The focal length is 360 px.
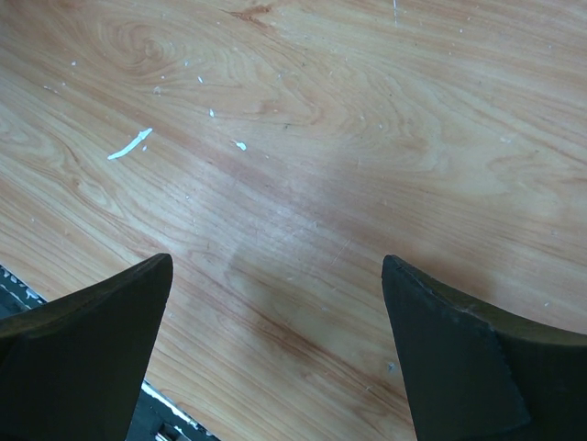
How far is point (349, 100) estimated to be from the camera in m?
0.17

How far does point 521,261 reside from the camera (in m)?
0.14

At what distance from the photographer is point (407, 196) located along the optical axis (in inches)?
6.23

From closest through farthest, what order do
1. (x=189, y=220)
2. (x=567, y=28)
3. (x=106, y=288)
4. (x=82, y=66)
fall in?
(x=106, y=288) → (x=567, y=28) → (x=189, y=220) → (x=82, y=66)

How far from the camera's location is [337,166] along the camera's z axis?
168mm

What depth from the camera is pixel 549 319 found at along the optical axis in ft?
0.46

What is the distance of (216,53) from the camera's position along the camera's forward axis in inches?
7.58

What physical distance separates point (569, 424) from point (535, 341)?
0.041ft

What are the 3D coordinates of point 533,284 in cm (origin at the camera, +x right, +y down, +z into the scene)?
(9.7, 2.6, 14.1)

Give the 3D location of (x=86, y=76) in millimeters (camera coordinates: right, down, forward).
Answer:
(-127, -88, 220)

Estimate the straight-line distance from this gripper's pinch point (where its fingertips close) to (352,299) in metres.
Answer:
0.04

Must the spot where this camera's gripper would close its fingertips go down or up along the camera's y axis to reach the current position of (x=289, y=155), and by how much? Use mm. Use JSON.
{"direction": "up", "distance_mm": 50}

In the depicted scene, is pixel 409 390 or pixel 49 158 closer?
pixel 409 390

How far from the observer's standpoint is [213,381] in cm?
18.1

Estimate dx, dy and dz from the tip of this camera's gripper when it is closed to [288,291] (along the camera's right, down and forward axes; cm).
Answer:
(0.5, 1.6, 2.3)

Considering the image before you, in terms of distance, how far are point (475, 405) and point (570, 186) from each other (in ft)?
0.36

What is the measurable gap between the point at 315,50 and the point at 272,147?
0.05 m

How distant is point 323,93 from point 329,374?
0.436ft

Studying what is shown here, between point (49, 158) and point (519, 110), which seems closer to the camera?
point (519, 110)

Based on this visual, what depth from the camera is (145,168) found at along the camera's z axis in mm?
202

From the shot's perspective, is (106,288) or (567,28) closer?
(106,288)

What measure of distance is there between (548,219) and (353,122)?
0.09 m

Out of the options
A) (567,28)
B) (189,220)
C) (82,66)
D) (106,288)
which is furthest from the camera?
(82,66)

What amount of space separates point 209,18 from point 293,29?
0.05 meters

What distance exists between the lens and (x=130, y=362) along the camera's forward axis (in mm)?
114

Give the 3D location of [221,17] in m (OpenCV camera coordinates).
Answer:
(-0.038, -0.109, 0.193)

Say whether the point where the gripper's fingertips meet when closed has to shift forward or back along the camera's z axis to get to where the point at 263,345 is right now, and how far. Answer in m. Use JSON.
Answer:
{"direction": "forward", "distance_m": 0.025}
